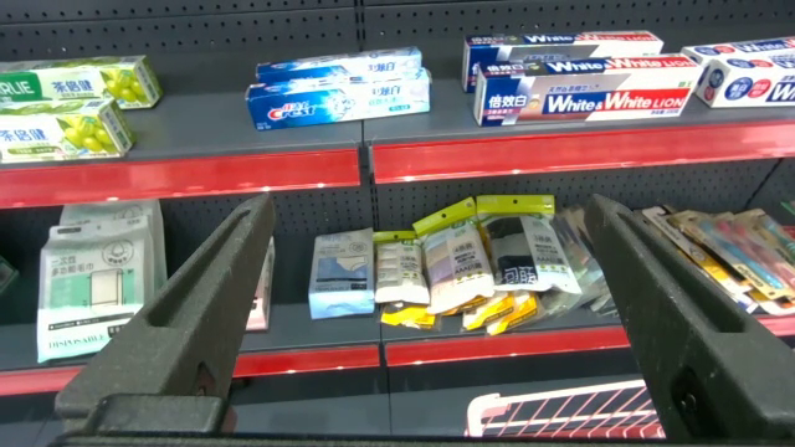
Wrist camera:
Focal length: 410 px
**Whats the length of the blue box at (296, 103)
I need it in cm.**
About 19.5 cm.

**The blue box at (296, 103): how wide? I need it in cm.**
About 4.6 cm.

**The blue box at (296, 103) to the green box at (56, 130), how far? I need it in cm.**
About 22.7 cm.

